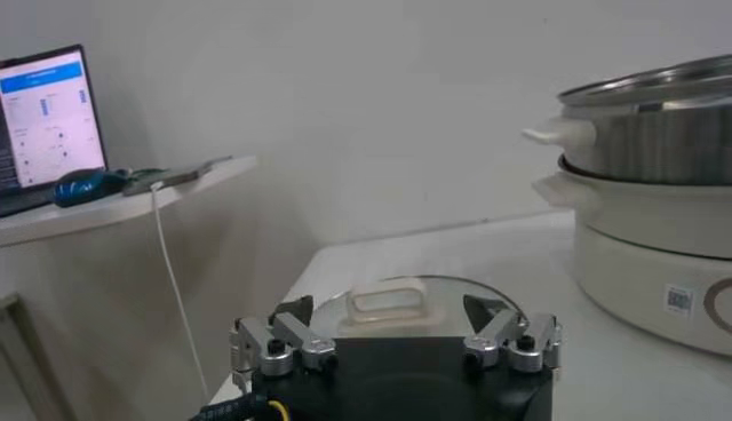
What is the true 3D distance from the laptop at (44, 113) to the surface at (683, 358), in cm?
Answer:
97.1 cm
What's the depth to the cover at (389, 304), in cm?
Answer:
40.5 cm
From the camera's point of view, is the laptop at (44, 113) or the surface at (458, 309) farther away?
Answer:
the laptop at (44, 113)
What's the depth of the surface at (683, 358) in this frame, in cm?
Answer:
30.9 cm
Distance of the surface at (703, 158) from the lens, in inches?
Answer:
10.2 in
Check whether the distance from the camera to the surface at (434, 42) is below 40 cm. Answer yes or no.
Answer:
no
